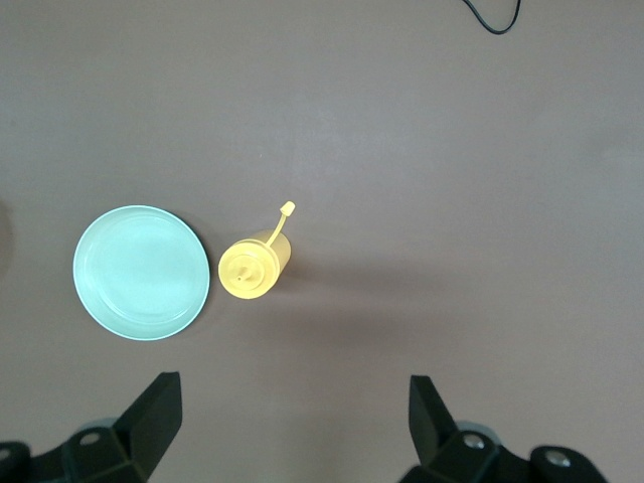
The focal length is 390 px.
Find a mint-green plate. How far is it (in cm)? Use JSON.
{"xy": [142, 272], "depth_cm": 57.6}
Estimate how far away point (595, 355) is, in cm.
59.1
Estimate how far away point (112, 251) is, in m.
0.570
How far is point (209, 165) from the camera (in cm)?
56.3
